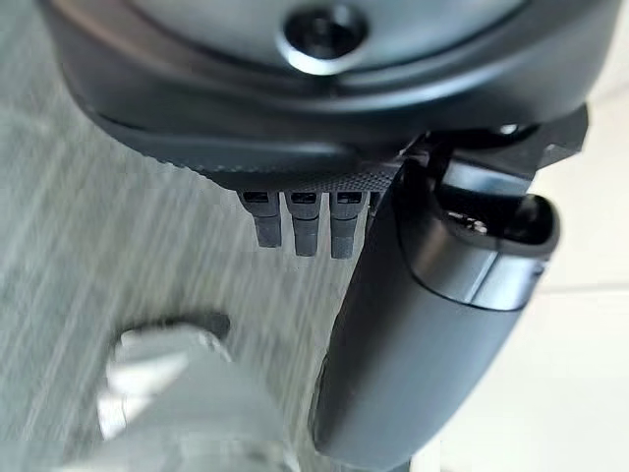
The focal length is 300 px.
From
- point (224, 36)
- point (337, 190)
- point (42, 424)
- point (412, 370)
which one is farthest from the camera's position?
point (42, 424)

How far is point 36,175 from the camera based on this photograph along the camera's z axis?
1.500 feet

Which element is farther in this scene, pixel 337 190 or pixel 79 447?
pixel 79 447

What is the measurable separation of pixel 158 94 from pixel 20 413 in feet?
2.055

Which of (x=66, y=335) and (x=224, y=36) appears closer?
(x=224, y=36)

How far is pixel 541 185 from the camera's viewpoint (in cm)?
67.4

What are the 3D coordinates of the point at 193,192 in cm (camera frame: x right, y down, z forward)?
(-25.2, -10.5, 55.5)

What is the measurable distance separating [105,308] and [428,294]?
576 millimetres

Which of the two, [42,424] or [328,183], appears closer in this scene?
[328,183]

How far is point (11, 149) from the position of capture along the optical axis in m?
0.444

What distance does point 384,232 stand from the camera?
6.9 cm

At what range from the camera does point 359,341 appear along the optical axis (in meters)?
0.077

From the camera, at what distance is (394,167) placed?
74 millimetres

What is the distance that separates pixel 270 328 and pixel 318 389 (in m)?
0.527

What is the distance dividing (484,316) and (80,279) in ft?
1.946

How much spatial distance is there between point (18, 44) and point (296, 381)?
0.745 metres

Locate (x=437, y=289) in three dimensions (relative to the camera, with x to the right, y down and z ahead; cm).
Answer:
(2.3, 0.8, 6.2)

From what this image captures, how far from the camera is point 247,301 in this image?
1.912ft

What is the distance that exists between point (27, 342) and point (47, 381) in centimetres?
6.5

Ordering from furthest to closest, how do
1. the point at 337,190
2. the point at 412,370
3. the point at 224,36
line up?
the point at 337,190
the point at 412,370
the point at 224,36

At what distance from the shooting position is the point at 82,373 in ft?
1.518

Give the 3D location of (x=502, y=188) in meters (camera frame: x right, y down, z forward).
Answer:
(0.035, -0.012, 0.060)

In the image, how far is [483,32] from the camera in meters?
0.044
